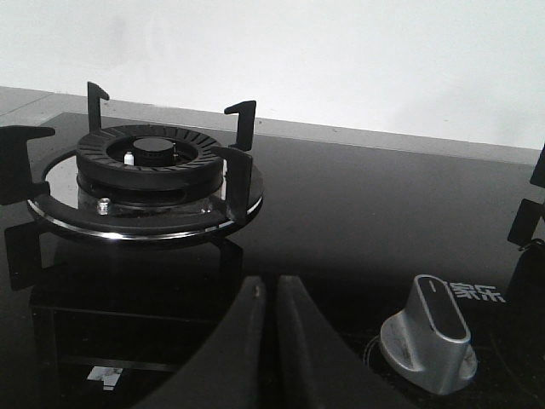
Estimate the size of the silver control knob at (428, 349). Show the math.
True size ≈ 4.0 cm
Edge pixels: (407, 380), (458, 307)
Size in pixels = √((458 − 407)² + (380 − 307)²) = 89 px
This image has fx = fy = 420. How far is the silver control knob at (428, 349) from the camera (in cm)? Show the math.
Distance = focal length × true size / size in pixels = 420 × 4.0 / 89 = 18.9 cm
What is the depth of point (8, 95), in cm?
53.7
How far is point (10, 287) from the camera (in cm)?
21.7
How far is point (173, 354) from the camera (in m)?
0.187
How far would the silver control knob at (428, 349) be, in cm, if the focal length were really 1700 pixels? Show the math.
Distance = focal length × true size / size in pixels = 1700 × 4.0 / 89 = 76.4 cm
